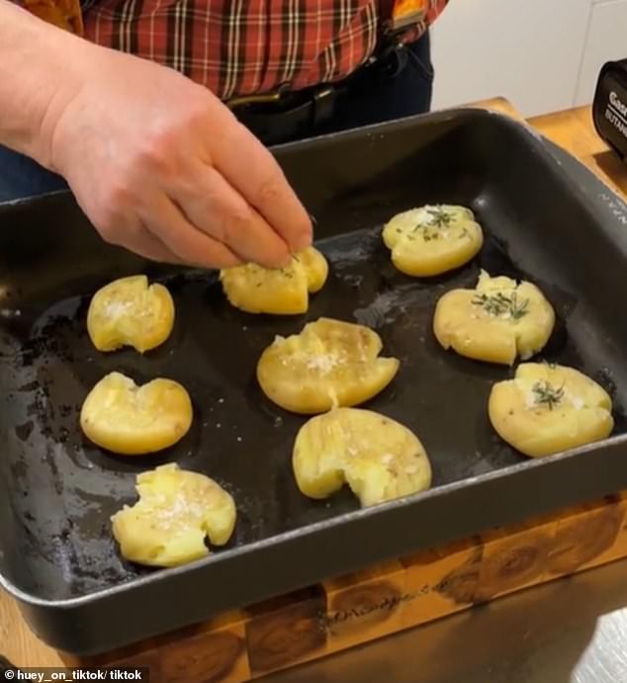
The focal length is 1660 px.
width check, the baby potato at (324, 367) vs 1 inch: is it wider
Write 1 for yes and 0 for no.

1

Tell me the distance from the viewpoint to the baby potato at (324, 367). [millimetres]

around 814 millimetres

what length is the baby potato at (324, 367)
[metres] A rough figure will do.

around 0.07 metres

